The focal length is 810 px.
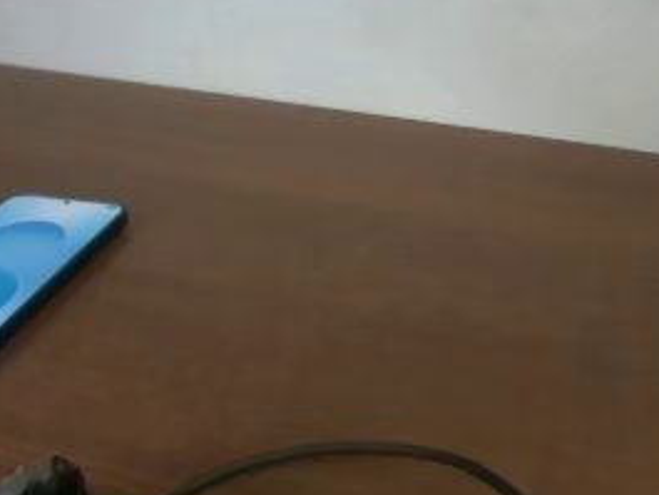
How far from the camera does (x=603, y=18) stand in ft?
1.804

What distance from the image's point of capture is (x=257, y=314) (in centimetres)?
42.8

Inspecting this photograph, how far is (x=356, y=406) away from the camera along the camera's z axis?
36.5cm

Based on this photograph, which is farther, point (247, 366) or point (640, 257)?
point (640, 257)

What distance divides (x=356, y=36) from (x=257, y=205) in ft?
0.593

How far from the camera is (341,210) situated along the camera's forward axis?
1.708ft

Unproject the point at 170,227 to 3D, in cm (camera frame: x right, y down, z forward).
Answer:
(-9.1, -1.2, 50.7)

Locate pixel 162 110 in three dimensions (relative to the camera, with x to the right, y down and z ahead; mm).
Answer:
(-126, -108, 663)

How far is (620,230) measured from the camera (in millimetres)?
489

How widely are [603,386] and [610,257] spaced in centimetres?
11.8

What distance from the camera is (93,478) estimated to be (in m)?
0.338

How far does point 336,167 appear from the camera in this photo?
1.872 feet

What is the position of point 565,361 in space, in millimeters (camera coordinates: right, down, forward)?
(115, 56, 382)

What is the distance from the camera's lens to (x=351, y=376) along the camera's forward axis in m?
0.382

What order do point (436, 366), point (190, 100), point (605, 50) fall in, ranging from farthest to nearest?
point (190, 100), point (605, 50), point (436, 366)

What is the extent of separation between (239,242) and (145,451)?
164 mm

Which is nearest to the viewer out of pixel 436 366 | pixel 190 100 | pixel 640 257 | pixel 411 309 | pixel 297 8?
pixel 436 366

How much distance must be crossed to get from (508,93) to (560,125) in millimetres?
48

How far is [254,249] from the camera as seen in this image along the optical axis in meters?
0.482

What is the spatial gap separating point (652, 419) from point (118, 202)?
0.347 m

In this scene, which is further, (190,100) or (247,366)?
(190,100)

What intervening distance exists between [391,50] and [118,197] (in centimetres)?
22.9
